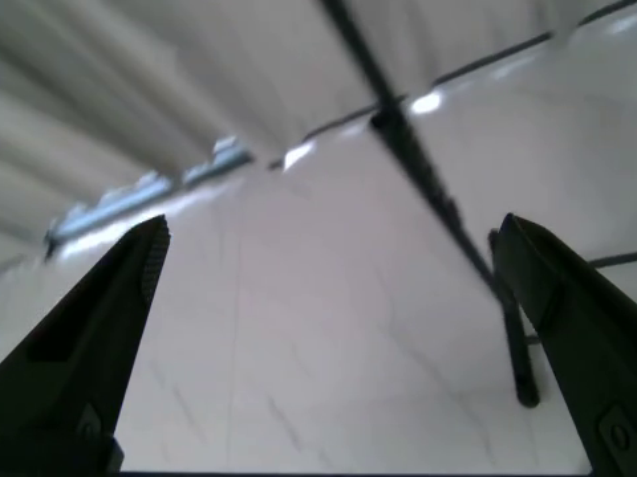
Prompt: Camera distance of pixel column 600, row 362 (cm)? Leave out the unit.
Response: 15.3

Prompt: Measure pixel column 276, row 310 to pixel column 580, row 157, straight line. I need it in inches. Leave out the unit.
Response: 36.4

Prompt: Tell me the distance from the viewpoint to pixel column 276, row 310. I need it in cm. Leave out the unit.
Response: 134.8

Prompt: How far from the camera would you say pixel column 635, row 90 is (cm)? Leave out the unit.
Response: 108.3

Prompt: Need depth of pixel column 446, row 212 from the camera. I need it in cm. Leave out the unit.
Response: 60.4

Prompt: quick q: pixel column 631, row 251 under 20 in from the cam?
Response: No

